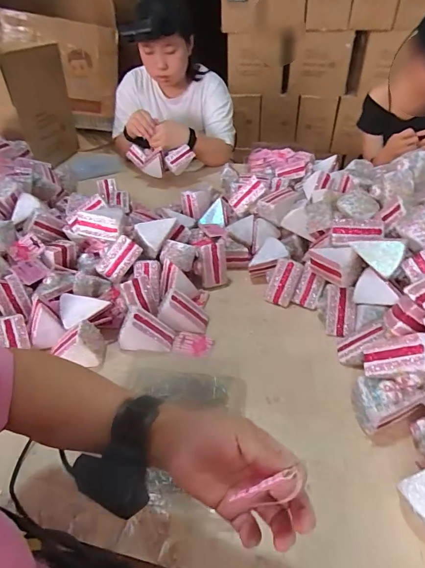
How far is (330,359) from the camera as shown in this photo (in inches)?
25.31

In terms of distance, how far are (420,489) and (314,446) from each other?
13.5cm

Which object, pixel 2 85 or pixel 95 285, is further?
pixel 2 85

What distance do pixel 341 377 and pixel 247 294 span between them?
26.3 centimetres

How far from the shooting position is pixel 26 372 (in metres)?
0.381

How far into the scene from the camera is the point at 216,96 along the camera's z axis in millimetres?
1417

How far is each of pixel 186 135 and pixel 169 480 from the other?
1.086m

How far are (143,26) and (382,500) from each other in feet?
4.676

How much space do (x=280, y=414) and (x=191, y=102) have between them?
126.2cm

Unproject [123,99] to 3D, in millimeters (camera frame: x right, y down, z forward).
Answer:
(-362, -749, 1527)

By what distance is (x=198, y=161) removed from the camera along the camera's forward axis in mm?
1446

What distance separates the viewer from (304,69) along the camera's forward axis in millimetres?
2343

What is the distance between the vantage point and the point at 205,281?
79.8 cm

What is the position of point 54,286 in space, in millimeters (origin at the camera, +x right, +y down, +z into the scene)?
(-320, 4, 758)

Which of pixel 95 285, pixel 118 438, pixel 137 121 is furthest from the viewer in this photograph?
pixel 137 121

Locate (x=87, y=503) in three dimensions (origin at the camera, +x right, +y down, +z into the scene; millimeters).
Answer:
(-159, 279, 475)

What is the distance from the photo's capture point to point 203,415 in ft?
1.119

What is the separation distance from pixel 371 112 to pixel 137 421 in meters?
1.432

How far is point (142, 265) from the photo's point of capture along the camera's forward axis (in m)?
0.781

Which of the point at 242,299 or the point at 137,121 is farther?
the point at 137,121

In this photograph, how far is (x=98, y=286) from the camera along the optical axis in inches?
29.38

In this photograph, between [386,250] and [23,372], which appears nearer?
[23,372]

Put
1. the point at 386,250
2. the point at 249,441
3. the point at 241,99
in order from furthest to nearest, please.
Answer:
1. the point at 241,99
2. the point at 386,250
3. the point at 249,441
